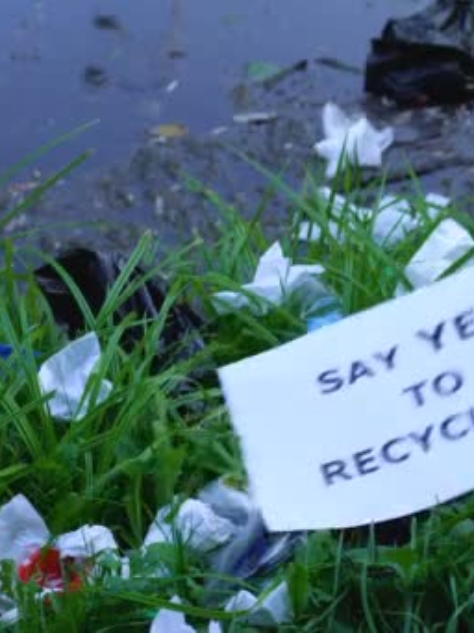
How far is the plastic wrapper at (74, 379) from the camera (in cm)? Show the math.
Edges: (59, 350), (85, 414)
Physical span ≈ 12.0 cm
Span in pixels = √((85 − 59)² + (414 − 350)²) = 69 px
Focal length ≈ 1200 px
Distance = focal length × physical span ÷ span in pixels = 1200 × 12.0 ÷ 69 = 208.7 cm
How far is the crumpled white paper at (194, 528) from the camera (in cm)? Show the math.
Edges: (150, 525), (235, 529)
Physical span ≈ 13.0 cm
Span in pixels = √((235 − 150)² + (529 − 525)²) = 85 px
Distance = focal length × physical span ÷ span in pixels = 1200 × 13.0 ÷ 85 = 183.5 cm
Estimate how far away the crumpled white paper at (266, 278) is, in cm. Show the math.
Edges: (212, 298), (326, 289)
Physical span ≈ 22.4 cm
Span in pixels = √((326 − 212)² + (298 − 289)²) = 114 px
Distance = focal length × physical span ÷ span in pixels = 1200 × 22.4 ÷ 114 = 235.8 cm
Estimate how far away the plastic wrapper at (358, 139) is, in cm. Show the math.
Edges: (317, 142), (393, 142)
Physical span ≈ 22.6 cm
Span in pixels = 393 − 317 = 76 px
Distance = focal length × physical span ÷ span in pixels = 1200 × 22.6 ÷ 76 = 356.8 cm
